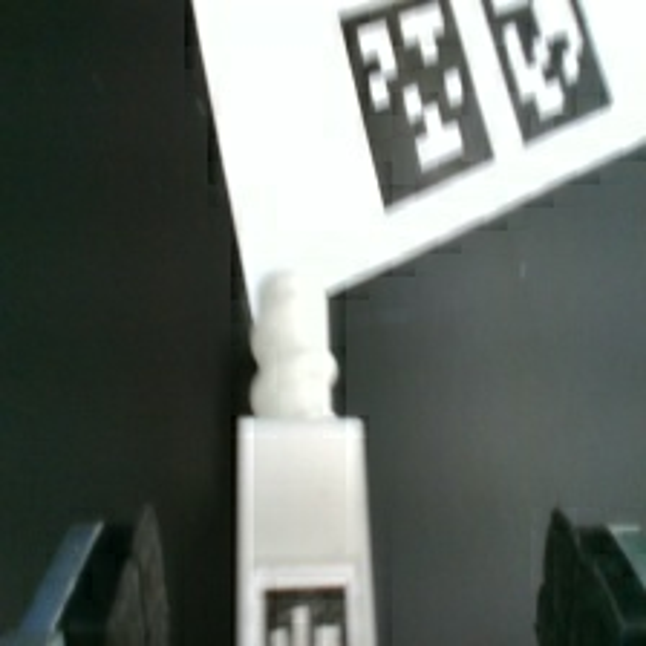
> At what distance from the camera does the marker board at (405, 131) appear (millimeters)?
I'd estimate 172 millimeters.
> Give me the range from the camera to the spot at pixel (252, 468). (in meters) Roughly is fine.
Close to 0.11 meters.
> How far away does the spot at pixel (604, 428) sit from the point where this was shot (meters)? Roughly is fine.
Roughly 0.16 meters.
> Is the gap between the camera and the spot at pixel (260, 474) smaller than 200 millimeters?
Yes
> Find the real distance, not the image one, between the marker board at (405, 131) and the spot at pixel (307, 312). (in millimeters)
About 73 millimeters, straight-line.
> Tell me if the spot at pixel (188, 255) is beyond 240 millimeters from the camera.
No
